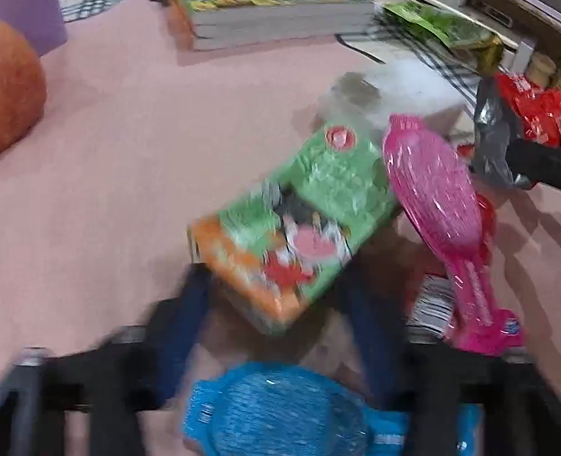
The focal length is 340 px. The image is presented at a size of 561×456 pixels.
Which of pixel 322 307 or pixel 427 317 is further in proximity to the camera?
pixel 322 307

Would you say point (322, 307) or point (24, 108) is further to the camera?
point (24, 108)

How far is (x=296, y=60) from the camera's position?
0.732 feet

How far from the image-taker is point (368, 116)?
0.155m

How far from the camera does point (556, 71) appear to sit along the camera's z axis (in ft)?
2.495

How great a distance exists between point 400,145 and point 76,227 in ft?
0.459

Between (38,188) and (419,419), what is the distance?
183mm

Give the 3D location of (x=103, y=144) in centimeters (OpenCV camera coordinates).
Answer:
(-9.6, -4.3, 16.5)

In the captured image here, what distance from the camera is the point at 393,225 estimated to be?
15.6 cm

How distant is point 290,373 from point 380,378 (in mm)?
38

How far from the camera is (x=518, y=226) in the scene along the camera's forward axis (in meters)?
0.163

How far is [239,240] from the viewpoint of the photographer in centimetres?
11.1

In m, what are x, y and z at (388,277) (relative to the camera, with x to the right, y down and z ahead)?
(0.046, 0.022, 0.141)

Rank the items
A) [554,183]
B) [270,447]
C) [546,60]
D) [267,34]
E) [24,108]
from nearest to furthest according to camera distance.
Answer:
[270,447], [554,183], [24,108], [267,34], [546,60]

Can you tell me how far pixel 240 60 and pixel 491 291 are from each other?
0.677ft

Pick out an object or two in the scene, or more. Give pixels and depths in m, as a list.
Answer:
- blue brush (284, 425): 0.097 m
- pink tablecloth (67, 207): 0.141 m
- pink brush (440, 201): 0.110 m

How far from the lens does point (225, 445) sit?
92 millimetres

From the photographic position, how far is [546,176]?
0.121 metres
